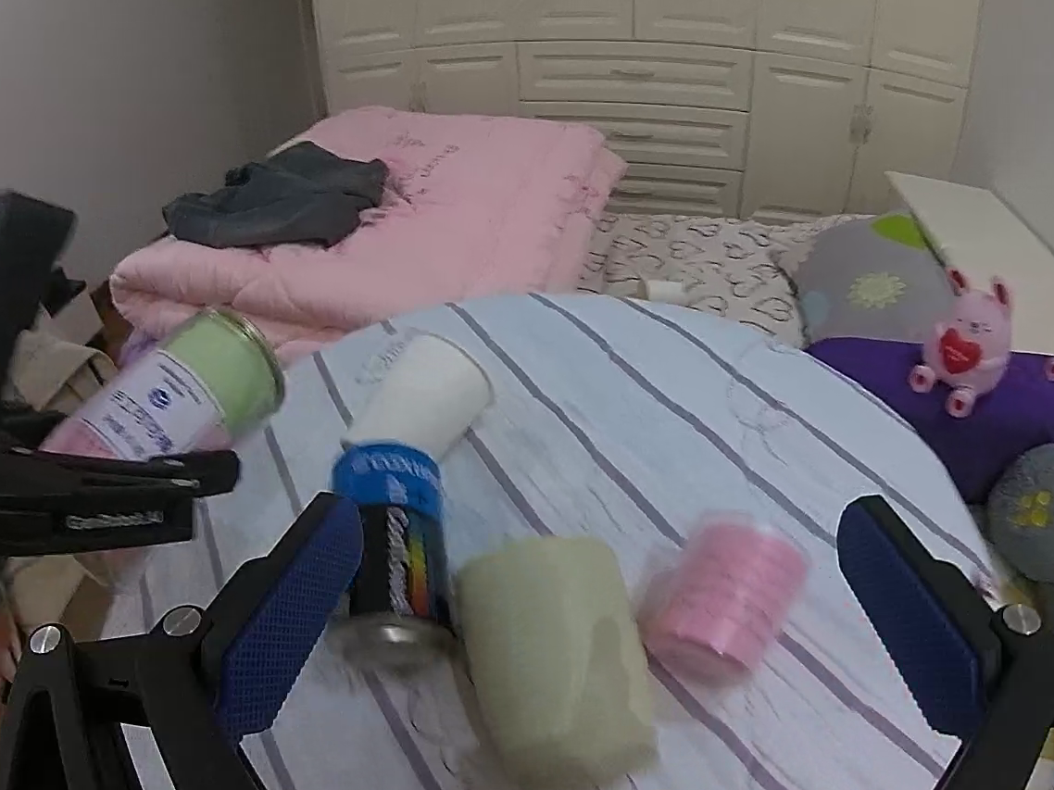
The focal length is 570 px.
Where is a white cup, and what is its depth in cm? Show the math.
Position in the image: (426, 398)
Edges: (381, 381), (460, 437)
Apparent span = sqrt((460 - 381)^2 + (437 - 381)^2) = 97 px
Actual span: about 5.9 cm
Depth = focal length * actual span / apparent span = 570 * 5.9 / 97 = 34.7 cm
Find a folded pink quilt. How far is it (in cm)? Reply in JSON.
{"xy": [384, 231], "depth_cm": 95.4}
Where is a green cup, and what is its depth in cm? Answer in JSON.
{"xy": [551, 658], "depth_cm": 19.2}
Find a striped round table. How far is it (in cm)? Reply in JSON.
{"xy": [699, 407], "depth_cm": 38.7}
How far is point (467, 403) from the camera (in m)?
0.342
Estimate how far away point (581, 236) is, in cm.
115.0
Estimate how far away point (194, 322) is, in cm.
21.6
